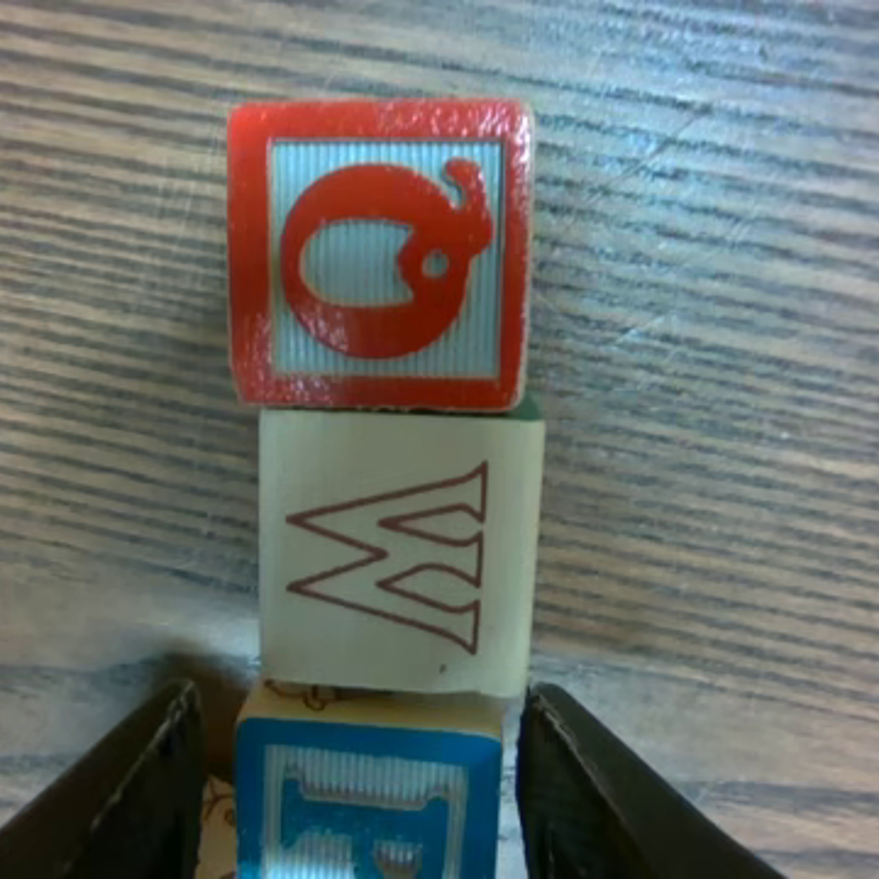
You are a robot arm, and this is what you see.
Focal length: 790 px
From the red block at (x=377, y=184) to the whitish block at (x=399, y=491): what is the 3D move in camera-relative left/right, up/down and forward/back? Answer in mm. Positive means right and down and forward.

(+2, +30, +5)

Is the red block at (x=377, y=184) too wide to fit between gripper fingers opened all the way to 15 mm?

yep

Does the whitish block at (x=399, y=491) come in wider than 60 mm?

nope

